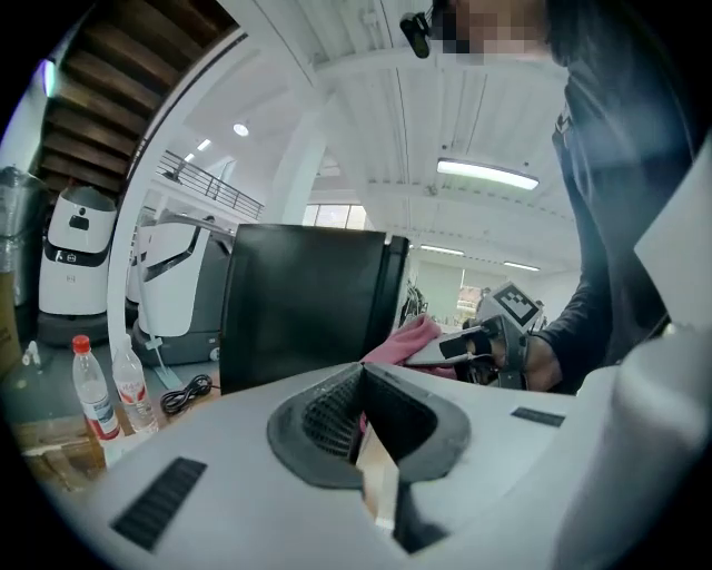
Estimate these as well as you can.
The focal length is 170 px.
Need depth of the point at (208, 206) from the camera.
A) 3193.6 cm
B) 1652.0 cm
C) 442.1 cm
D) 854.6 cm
C

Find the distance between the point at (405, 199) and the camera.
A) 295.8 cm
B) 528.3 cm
A

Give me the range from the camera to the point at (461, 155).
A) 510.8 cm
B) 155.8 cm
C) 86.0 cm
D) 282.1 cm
B

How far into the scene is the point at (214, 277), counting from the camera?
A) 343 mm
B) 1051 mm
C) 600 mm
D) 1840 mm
B

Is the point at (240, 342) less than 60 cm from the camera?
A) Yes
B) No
A

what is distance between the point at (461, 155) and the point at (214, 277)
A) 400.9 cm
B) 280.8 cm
B

